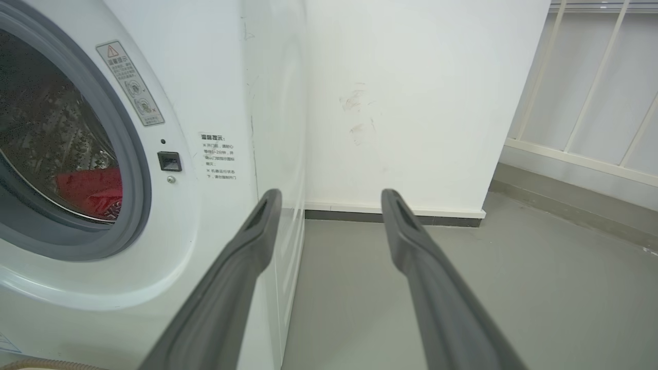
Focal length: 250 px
How far back from the lens is the spot at (483, 111)? No need to be exact. Spell it out.
seventy-nine centimetres
Compute the depth of the spot at (419, 39) in camera coordinates. No need to be exact. Spell it out.
seventy-two centimetres
The spot at (344, 272) or the spot at (553, 124), which one's closer?
the spot at (344, 272)
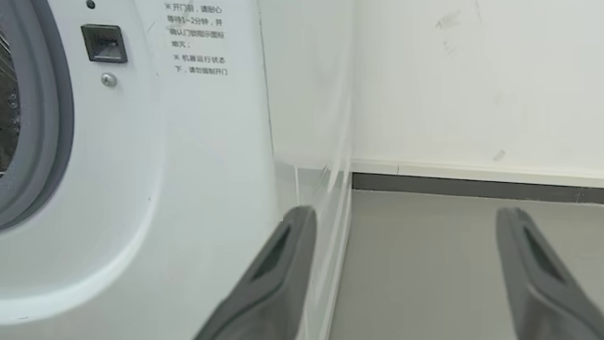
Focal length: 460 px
How far back from the lens is the spot at (43, 249)? No need to be exact. Spell it out.
forty-two centimetres
Compute the depth of the spot at (398, 126) in camera coordinates. No need to be exact. Spell it out.
ninety-three centimetres
The spot at (571, 199) or the spot at (82, 0), which one's closer?
the spot at (82, 0)
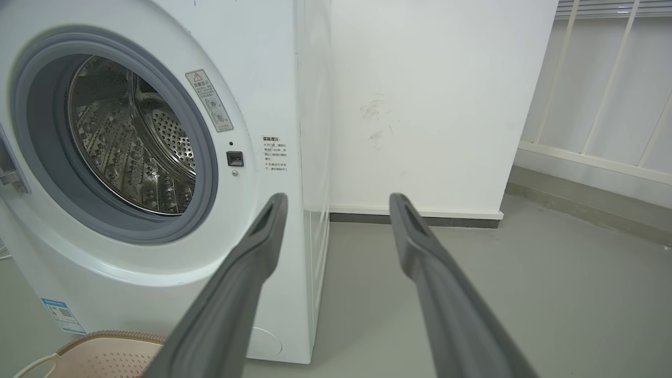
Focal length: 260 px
How far back from the lens is the spot at (263, 244)? No need to be exact. Spell it out.
nine centimetres
Compute the depth of the spot at (40, 180) in camera coordinates. No need to be exact. Spell it out.
forty-two centimetres
